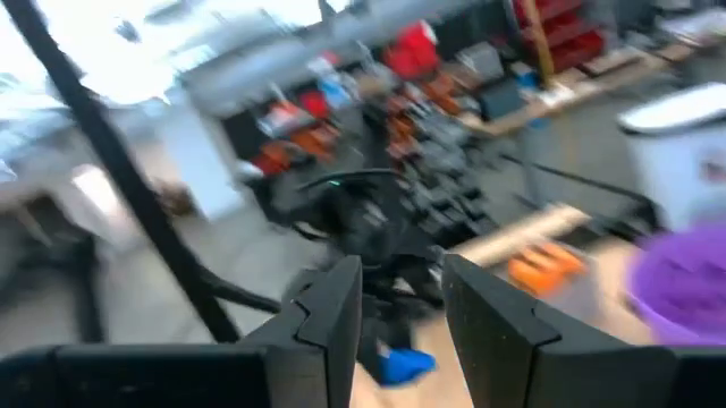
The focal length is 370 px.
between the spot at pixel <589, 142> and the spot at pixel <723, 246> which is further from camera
The spot at pixel <589, 142>.
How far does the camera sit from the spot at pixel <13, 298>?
Roughly 13.8 feet.
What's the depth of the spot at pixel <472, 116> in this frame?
Roughly 7.8 feet.
